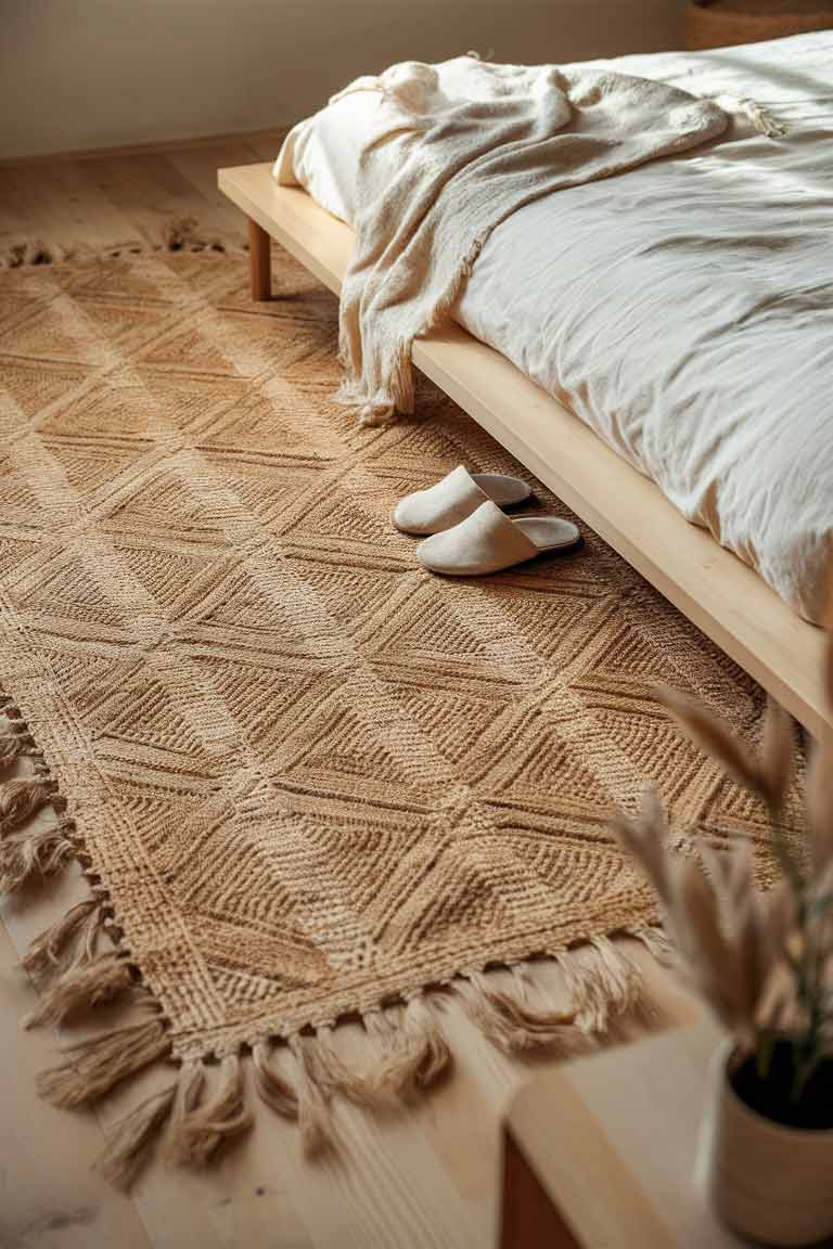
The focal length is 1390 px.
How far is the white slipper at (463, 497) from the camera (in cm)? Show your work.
Edge pixels: (392, 523), (523, 480)
Actual span parallel to the image plane ≈ 21.6 cm
Span in pixels = √((523 − 392)² + (523 − 480)²) = 138 px
Distance from the camera = focal length × actual span / span in pixels = 1390 × 21.6 / 138 = 217.6 cm
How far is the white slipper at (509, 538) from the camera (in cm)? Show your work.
Edge pixels: (425, 569), (567, 520)
Actual span parallel to the image plane ≈ 22.5 cm
Span in pixels = √((567 − 425)² + (569 − 520)²) = 150 px
Distance from the camera = focal length × actual span / span in pixels = 1390 × 22.5 / 150 = 208.5 cm
